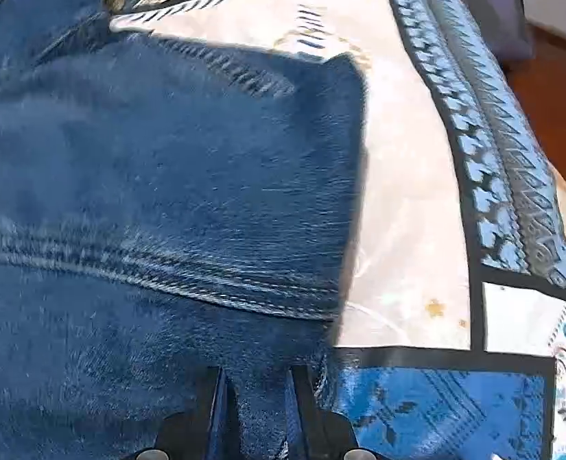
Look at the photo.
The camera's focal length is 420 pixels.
Operator: Depth estimate for the bed cover @ (x=421, y=190), please. (in millimetres)
Robot: Approximately 164 millimeters.
Operator: Depth estimate for the spot at pixel (x=418, y=175), please. (in millimetres)
Robot: Approximately 168 millimeters.
Operator: Depth estimate for the spot at pixel (x=50, y=42), please. (in millimetres)
Robot: Approximately 215 millimeters.
Operator: Depth estimate for the spot at pixel (x=363, y=153), please. (in millimetres)
Robot: Approximately 171 millimeters.
Operator: Depth estimate for the spot at pixel (x=204, y=153), please. (in millimetres)
Robot: Approximately 153 millimeters.
Operator: Depth estimate for the spot at pixel (x=152, y=91), please. (in millimetres)
Robot: Approximately 177 millimeters.
Operator: From the spot at pixel (x=363, y=153), how far is the bed cover @ (x=421, y=190) in millimetres?
Robot: Approximately 28 millimeters.
Operator: Quick check: how far is the spot at pixel (x=152, y=91) from the spot at pixel (x=204, y=153) in millimetres?
Robot: Approximately 52 millimeters.
